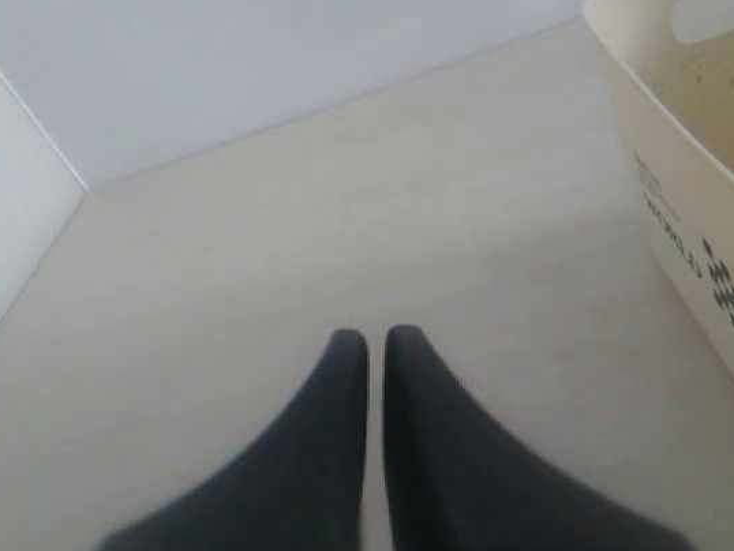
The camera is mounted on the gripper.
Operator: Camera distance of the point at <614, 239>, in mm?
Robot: Roughly 389 millimeters.
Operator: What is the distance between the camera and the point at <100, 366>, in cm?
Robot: Roughly 49.7 centimeters.
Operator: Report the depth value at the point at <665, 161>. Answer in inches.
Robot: Roughly 9.5 inches.
